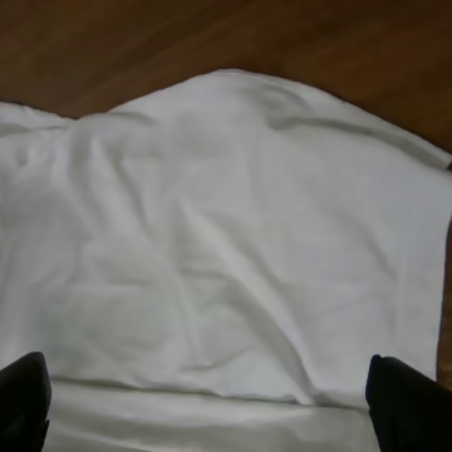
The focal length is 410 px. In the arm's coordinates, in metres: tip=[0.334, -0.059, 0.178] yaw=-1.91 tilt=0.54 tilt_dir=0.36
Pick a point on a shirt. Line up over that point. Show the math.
Shirt: at (158, 239)
Going straight down, the gripper lands at: (322, 271)
Gap right in the picture: about -0.126 m
Gap up in the picture: about 0.018 m
Picture right, in the arm's axes = (cos(yaw), sin(yaw)) = (cos(-1.91), sin(-1.91)) = (-0.333, -0.943)
Picture up, in the arm's axes = (-sin(yaw), cos(yaw)) = (0.943, -0.333)
Move = gap right * picture right + gap up * picture up = -0.126 * (-0.333, -0.943) + 0.018 * (0.943, -0.333) = (0.059, 0.113) m
Target = tip + move = (0.334, -0.059) + (0.059, 0.113) = (0.393, 0.054) m
Distance to move = sqrt(0.059^2 + 0.113^2) = 0.127 m
Lined up before moving (within 0.02 m)? 0.127 >= 0.02, so no
